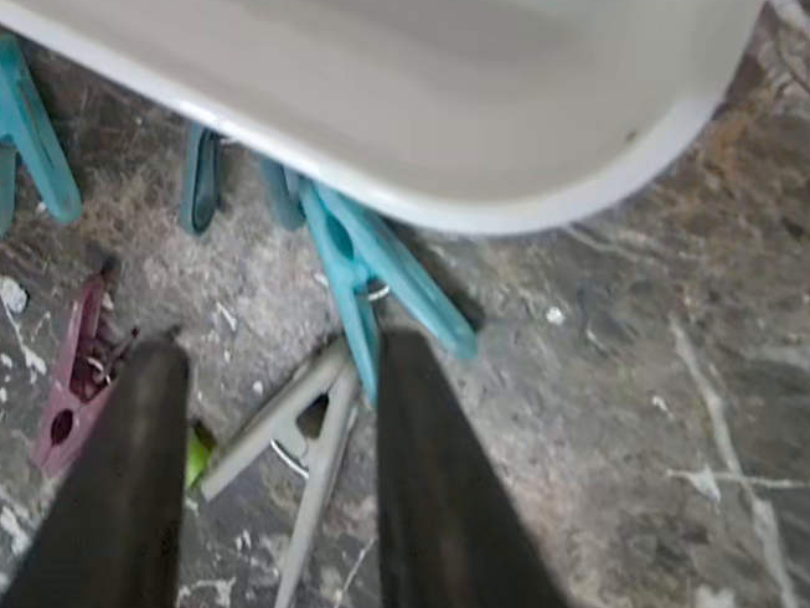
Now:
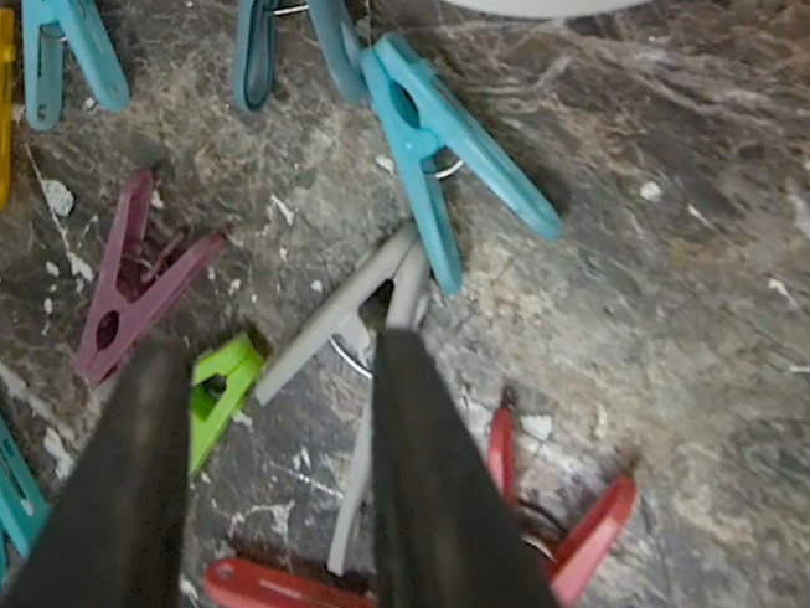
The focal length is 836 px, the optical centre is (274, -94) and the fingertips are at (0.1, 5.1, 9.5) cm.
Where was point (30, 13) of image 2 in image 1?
out of view
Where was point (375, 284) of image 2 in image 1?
[311, 398]
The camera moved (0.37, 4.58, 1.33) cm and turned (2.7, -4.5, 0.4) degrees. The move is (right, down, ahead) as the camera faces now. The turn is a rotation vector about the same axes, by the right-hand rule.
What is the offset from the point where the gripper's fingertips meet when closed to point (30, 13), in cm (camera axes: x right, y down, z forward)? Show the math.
In image 1: out of view, so can't triangulate
Depth by eye ≈ 24.4 cm
Right of the camera ≈ -7.1 cm
Down from the camera ≈ 2.9 cm
Offset = (right, down, depth) − fingertips = (-7.1, 2.9, 24.4) − (0.1, 5.1, 9.5) = (-7.2, -2.2, 14.9) cm
Between the fingers? no
